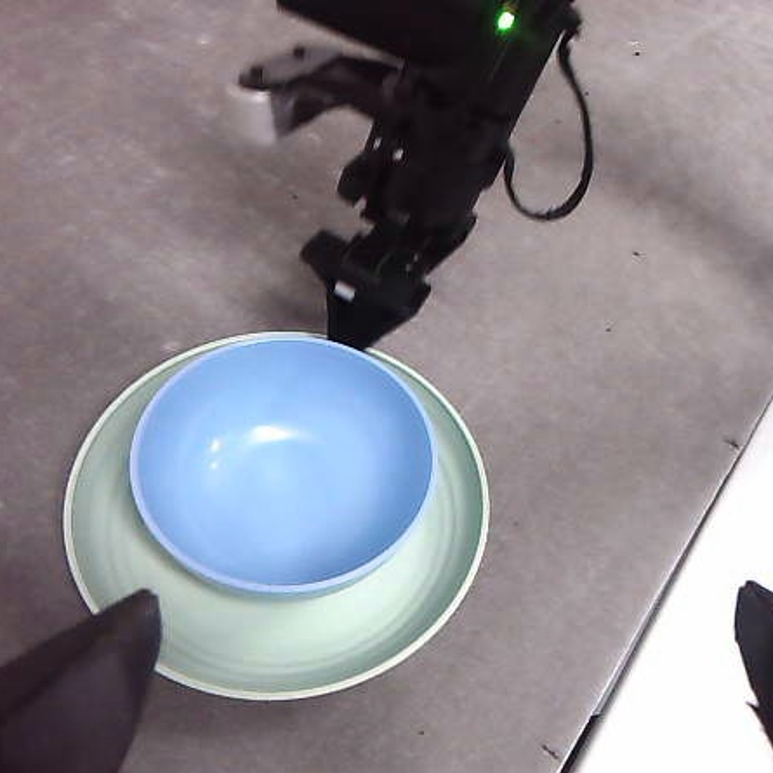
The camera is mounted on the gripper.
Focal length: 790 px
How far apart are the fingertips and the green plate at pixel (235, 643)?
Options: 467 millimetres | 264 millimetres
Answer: 264 millimetres
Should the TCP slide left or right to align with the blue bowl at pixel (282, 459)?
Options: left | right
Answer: left
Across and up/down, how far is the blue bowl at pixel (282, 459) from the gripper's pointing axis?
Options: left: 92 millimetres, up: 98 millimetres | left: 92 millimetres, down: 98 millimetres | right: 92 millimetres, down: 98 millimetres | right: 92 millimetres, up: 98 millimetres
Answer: left: 92 millimetres, down: 98 millimetres
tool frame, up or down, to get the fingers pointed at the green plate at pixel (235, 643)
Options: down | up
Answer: down
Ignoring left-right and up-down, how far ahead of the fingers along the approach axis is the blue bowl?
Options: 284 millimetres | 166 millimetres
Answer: 284 millimetres
